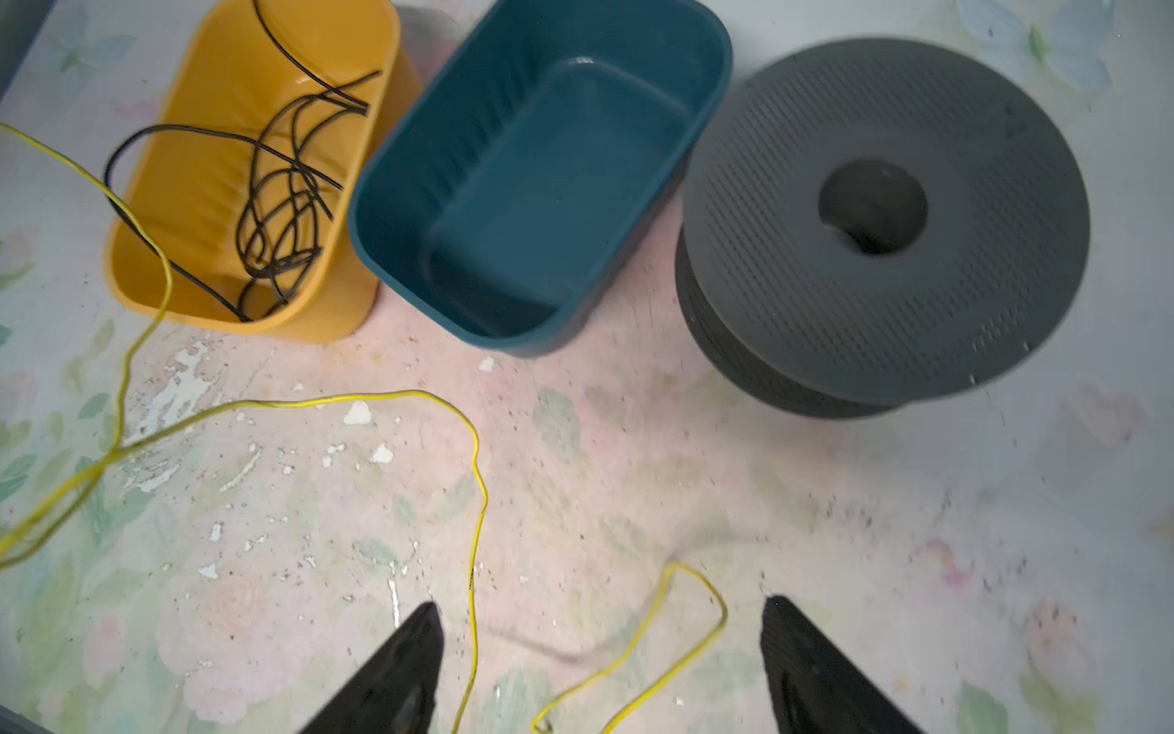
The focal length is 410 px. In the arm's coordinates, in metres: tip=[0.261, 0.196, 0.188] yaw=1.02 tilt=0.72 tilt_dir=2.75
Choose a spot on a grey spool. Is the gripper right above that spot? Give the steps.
Grey spool: pixel (890, 304)
Where the gripper would land: (630, 538)
Offset right in the image ~ 0.137 m
Offset up in the image ~ 0.113 m
Image right, in the arm's axes = (cos(yaw), sin(yaw)) = (cos(1.02), sin(1.02)) = (0.523, 0.852)
Image up, in the arm's axes = (-sin(yaw), cos(yaw)) = (-0.852, 0.523)
Move = offset right * image right + offset up * image up = 0.137 * (0.523, 0.852) + 0.113 * (-0.852, 0.523) = (-0.025, 0.176) m
New position = tip + move = (0.261, 0.196) + (-0.025, 0.176) = (0.236, 0.372) m
Distance to move = sqrt((-0.025)**2 + 0.176**2) = 0.178 m
Lined up (within 0.02 m)? 0.178 >= 0.02, so no
